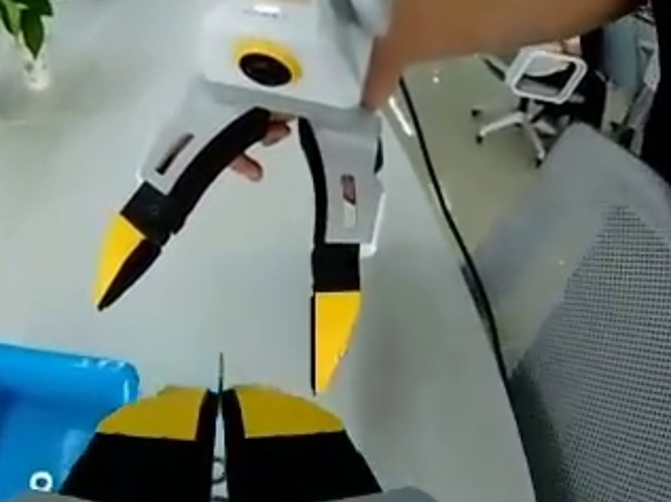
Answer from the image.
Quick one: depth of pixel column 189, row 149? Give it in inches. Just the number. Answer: 8.2
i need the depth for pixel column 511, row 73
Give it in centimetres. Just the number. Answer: 181.1
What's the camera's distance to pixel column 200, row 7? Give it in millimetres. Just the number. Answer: 1061
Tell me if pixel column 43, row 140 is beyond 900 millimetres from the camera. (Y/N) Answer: N
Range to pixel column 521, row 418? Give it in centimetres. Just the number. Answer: 31.6
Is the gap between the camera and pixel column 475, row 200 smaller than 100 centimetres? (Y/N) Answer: N
